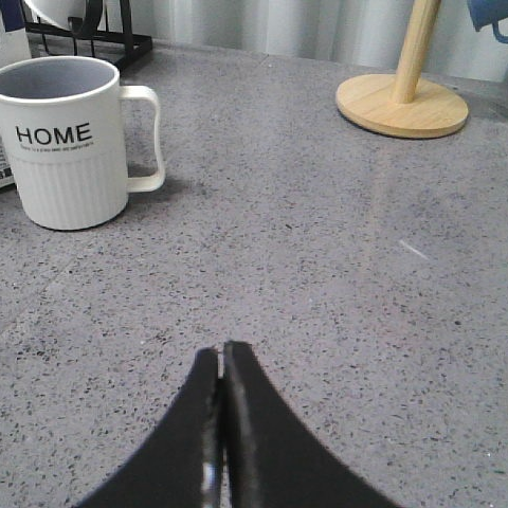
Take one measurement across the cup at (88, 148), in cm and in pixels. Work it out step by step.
Real size ≈ 11.4 cm
Edges: (59, 56), (111, 218)
Size in the image = √((111 - 59)² + (218 - 56)²) = 170 px
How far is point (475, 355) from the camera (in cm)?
27.3
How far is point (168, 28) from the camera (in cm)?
70.1
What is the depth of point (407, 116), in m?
0.48
